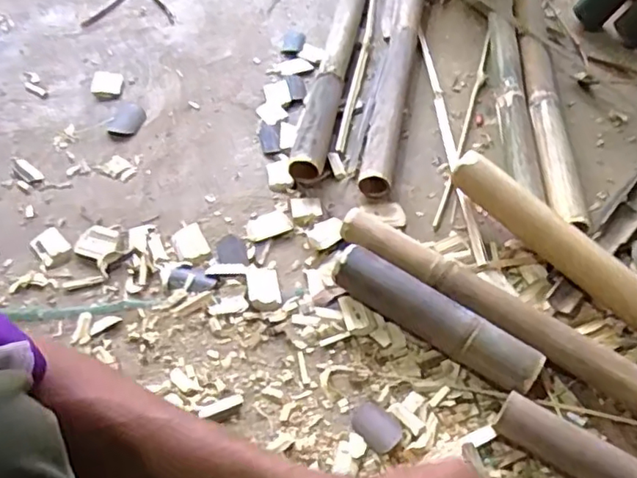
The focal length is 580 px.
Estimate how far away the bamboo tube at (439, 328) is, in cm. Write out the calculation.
Endpoints: (334, 258), (537, 379)
Physical size: about 28.6 cm
Apparent size = sqrt((537 - 334)^2 + (379 - 258)^2) = 236 px
Distance = focal length * physical size / apparent size = 580 * 28.6 / 236 = 70.3 cm
